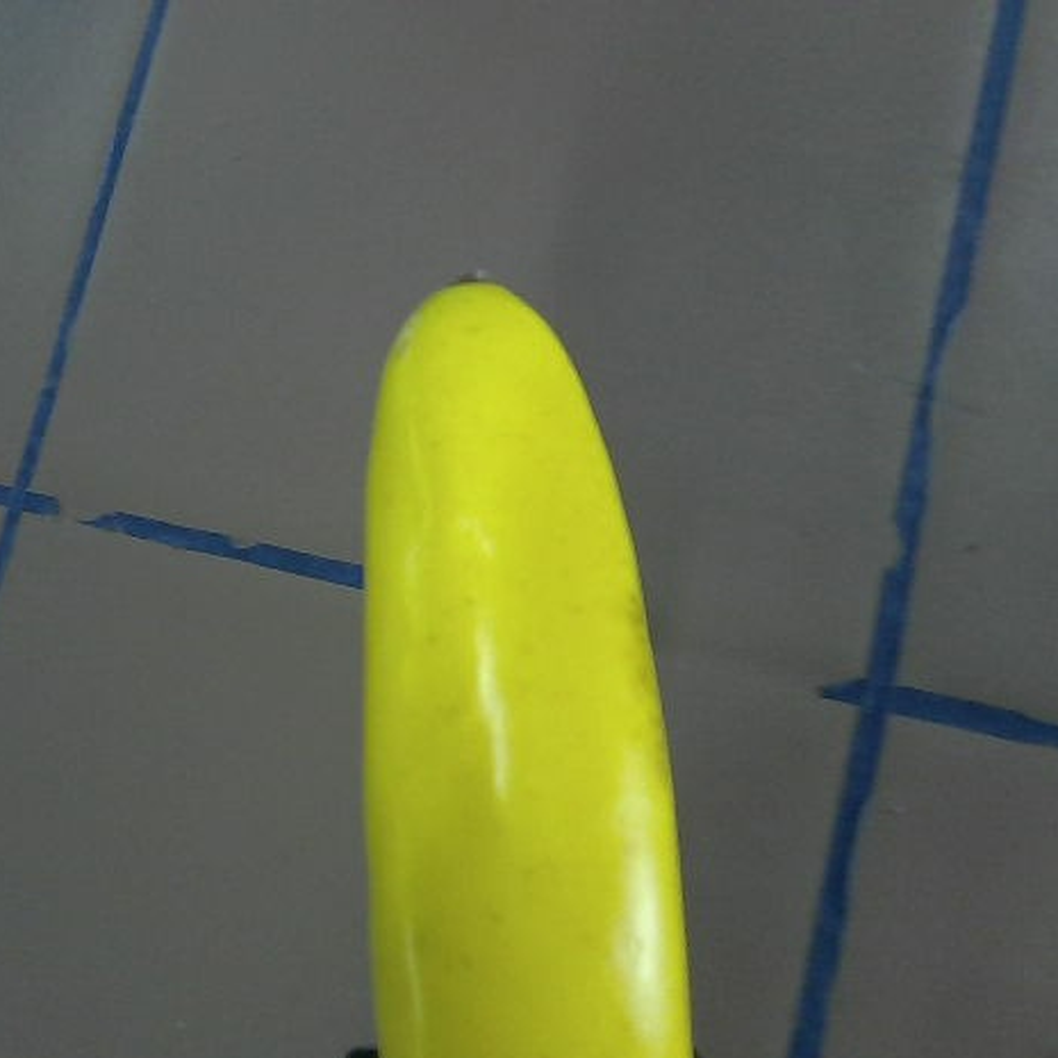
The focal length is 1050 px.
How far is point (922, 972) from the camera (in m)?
0.347
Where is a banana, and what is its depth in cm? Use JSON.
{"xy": [522, 813], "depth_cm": 11.3}
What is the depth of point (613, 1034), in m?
0.106
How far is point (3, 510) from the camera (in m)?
0.523
